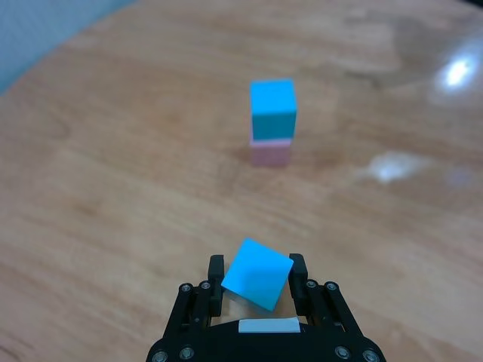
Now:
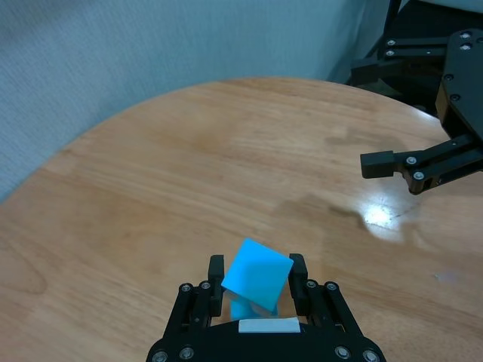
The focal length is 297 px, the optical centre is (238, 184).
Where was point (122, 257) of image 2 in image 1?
[142, 110]
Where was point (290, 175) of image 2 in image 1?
[307, 47]
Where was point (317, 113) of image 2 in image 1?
out of view
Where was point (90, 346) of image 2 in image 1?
[112, 176]
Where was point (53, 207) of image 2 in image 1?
[76, 73]
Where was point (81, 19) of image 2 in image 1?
out of view
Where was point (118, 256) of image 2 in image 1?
[139, 110]
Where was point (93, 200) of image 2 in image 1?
[114, 67]
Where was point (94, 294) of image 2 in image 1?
[116, 138]
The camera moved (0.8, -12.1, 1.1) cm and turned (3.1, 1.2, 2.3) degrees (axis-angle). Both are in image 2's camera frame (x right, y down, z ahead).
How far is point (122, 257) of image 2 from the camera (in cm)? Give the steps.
In image 1: (142, 110)
Lens distortion: small
Corrected for the turn = (142, 110) rotated by (-3.1, -1.2, -2.3) degrees = (134, 130)
Parallax in y = 130 - 257 = -127 px
Pixels from centre = 130 - 184 = -54 px
Depth = (focal length * move down - pixels from centre * move ahead) / parallax = (297 * (-12.1) - (-54) * 1.1) / (-127) = (-3593.7 - (-59.4)) / (-127) = -3534.3 / (-127) = 27.8 cm
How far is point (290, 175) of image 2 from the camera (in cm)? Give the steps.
In image 1: (307, 47)
Lens distortion: small
Corrected for the turn = (307, 47) rotated by (-3.1, -1.2, -2.3) degrees = (294, 64)
Parallax in y = 64 - 175 = -111 px
Pixels from centre = 64 - 184 = -120 px
Depth = (focal length * move down - pixels from centre * move ahead) / parallax = (297 * (-12.1) - (-120) * 1.1) / (-111) = (-3593.7 - (-132)) / (-111) = -3461.7 / (-111) = 31.2 cm
